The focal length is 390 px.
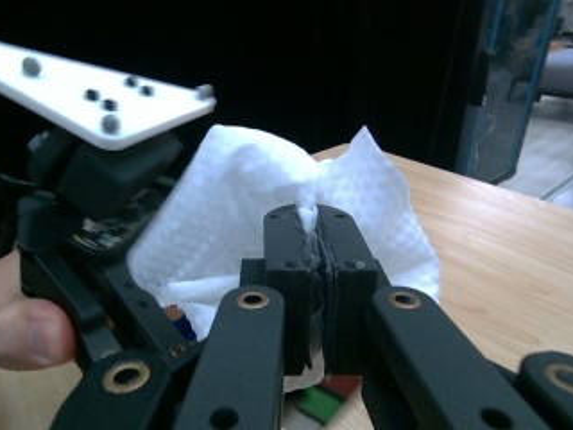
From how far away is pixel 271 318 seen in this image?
64 mm

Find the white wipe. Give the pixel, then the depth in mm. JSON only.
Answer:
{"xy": [253, 205], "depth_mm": 119}

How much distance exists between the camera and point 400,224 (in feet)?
0.392

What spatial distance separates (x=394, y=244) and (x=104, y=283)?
0.107 m

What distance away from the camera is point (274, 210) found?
0.103 meters

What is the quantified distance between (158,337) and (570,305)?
1.139ft

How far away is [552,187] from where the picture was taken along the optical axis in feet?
6.288

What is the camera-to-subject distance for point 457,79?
1.311m

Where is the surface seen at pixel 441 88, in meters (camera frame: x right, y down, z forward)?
(0.517, -0.423, 1.316)

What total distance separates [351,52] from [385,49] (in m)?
0.130

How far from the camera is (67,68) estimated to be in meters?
0.137

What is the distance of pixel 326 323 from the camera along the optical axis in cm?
8.1

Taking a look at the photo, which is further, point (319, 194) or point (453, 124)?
point (453, 124)

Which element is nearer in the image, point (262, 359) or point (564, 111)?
point (262, 359)

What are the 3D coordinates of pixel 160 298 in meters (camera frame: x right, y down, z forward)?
(-0.049, 0.032, 0.149)

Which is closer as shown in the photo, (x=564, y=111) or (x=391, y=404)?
(x=391, y=404)

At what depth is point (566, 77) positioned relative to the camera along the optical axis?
8.582 feet

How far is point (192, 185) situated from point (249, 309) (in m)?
0.066
